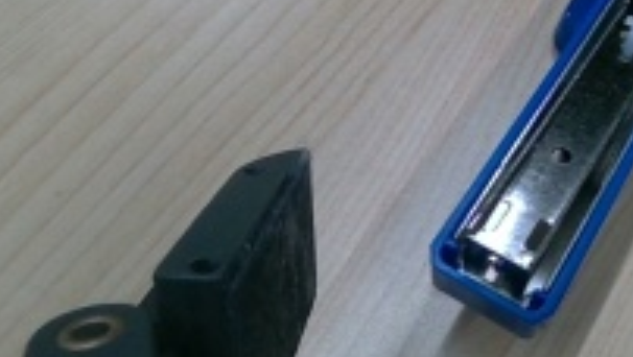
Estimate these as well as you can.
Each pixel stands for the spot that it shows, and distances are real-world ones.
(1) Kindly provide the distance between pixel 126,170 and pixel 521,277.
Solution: About 110 millimeters apart.
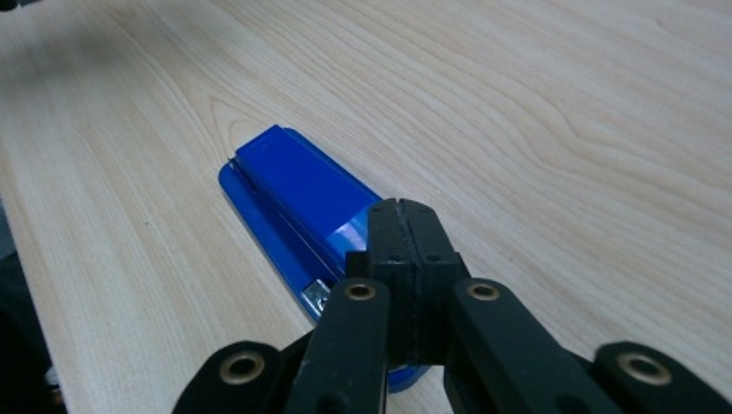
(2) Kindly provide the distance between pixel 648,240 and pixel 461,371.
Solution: About 133 millimeters apart.
